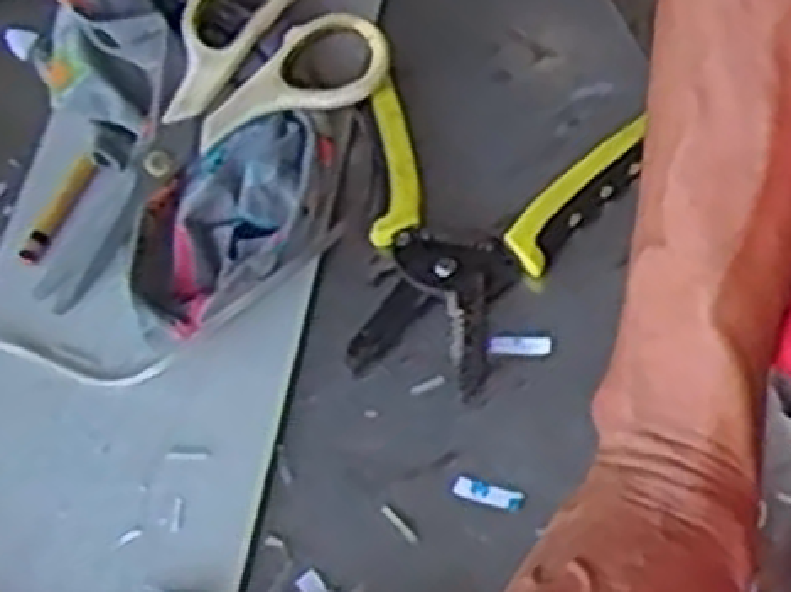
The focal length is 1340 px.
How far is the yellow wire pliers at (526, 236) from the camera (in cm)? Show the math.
Edges: (393, 82), (358, 374)
Physical size across the view: about 11.9 cm
Size in pixels = sqrt((393 - 358)^2 + (374 - 82)^2) = 294 px
Distance = focal length * physical size / size in pixels = 1340 * 11.9 / 294 = 54.2 cm
